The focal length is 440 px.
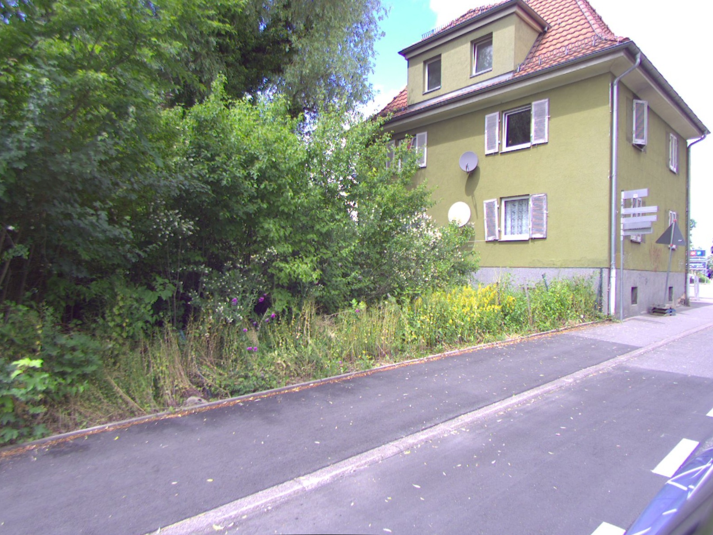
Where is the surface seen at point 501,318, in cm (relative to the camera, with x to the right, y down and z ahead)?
(284, 98, 897)

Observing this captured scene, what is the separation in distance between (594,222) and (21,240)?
13020mm

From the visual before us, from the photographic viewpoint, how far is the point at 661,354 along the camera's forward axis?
811 cm

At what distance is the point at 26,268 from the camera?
4.93 meters

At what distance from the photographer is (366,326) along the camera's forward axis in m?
6.65

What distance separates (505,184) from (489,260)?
237 centimetres

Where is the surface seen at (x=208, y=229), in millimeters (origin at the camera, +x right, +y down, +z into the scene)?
(-2149, -525, 6248)

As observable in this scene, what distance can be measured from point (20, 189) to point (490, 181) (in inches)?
531

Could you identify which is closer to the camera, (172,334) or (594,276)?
(172,334)

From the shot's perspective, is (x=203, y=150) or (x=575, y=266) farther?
(x=575, y=266)

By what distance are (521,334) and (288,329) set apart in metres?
4.99

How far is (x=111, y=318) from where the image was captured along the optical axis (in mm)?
4769

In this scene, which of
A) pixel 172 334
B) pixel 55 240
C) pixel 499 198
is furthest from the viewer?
pixel 499 198

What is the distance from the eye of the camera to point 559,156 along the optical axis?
13313 millimetres

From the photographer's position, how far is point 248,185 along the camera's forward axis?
6.33 metres

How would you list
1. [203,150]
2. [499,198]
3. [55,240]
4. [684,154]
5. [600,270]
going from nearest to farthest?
[55,240] → [203,150] → [600,270] → [499,198] → [684,154]

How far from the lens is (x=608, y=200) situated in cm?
1240

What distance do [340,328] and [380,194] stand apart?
3287mm

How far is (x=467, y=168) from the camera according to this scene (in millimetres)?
14987

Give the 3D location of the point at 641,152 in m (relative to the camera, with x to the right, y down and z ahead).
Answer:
(8.64, -3.37, 14.05)

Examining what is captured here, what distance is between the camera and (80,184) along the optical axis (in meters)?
3.98

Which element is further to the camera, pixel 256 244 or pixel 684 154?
pixel 684 154

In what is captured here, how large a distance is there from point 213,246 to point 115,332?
8.93 feet
